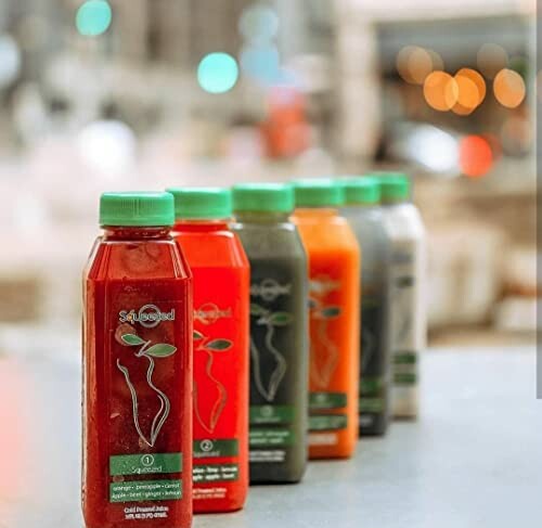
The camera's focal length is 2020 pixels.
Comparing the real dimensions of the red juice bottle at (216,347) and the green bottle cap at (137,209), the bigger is the red juice bottle.
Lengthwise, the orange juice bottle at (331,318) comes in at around 0.18 m.
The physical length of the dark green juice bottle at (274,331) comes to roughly 0.19 m.
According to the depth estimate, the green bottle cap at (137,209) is 1.13 m from the camera.
